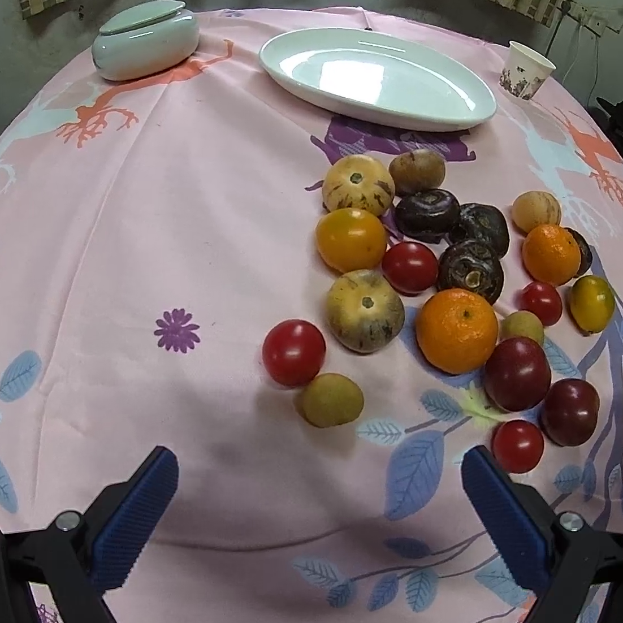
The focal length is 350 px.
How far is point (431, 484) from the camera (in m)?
0.161
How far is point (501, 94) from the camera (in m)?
0.335
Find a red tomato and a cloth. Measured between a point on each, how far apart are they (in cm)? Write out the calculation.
Red tomato: pixel (295, 343), depth ≈ 15.7 cm
Cloth: pixel (119, 256), depth ≈ 18.9 cm
Gap across the image ≈ 12.9 cm
Depth gap = 18.9 - 15.7 = 3.2 cm
Straight-line distance = √(gap across the image² + depth gap²) = √(12.9² + 3.2²) = 13.3 cm
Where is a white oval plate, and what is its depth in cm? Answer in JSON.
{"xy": [364, 75], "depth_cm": 29.8}
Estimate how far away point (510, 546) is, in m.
0.070
